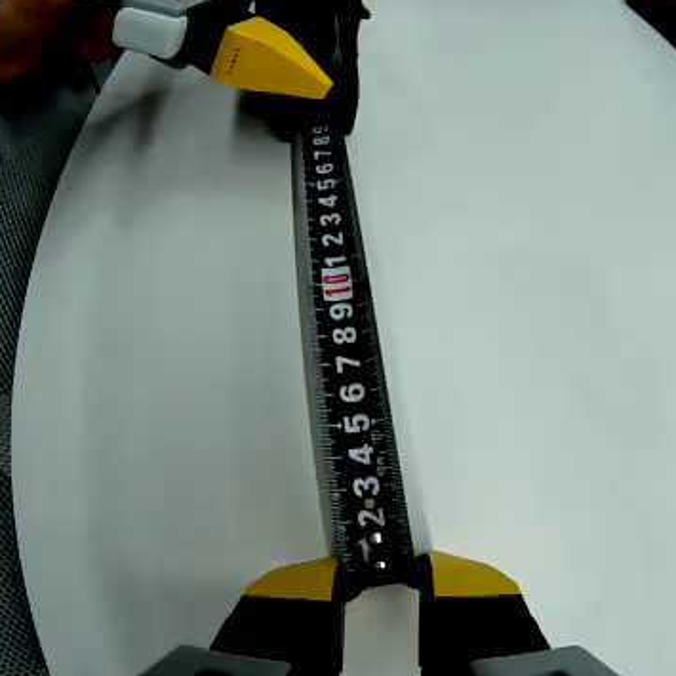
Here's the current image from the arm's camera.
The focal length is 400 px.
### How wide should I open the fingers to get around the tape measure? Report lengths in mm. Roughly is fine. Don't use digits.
twenty-three millimetres

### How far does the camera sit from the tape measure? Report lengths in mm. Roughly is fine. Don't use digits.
one hundred twenty-three millimetres

